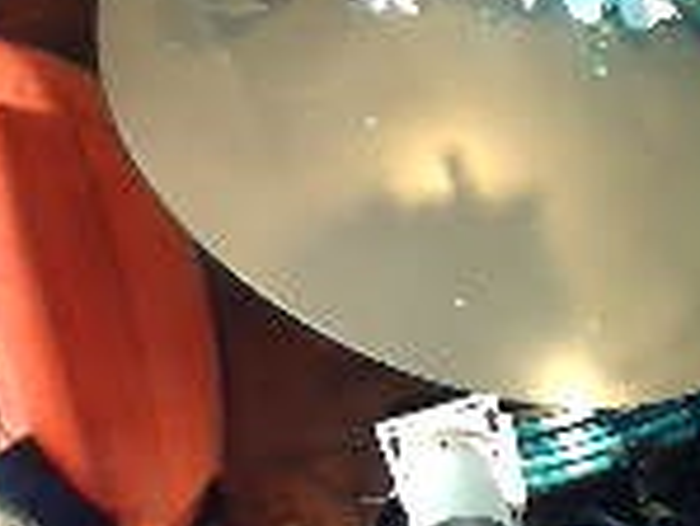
**Less than 24cm between the lens and the padded seat at <58, 260>? Format: JSON**
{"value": false}

**What's the spatial distance between the padded seat at <58, 260> and the surface at <340, 162> in centimetres? Format: JSON**
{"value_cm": 64.1}

**need distance the surface at <129, 293> to the surface at <613, 500>
I need it in centimetres. Format: JSON**
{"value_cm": 98.8}

**Distance from camera: which is greater, the surface at <462, 401> or the surface at <429, 274>? Format: JSON**
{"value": "surface at <462, 401>"}

**Could you check which is nearer to the camera, the surface at <411, 115> or the surface at <129, 293>? Format: JSON**
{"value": "surface at <411, 115>"}

**Is the surface at <185, 434> set back farther from the camera than the surface at <340, 162>? Format: JSON**
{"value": true}

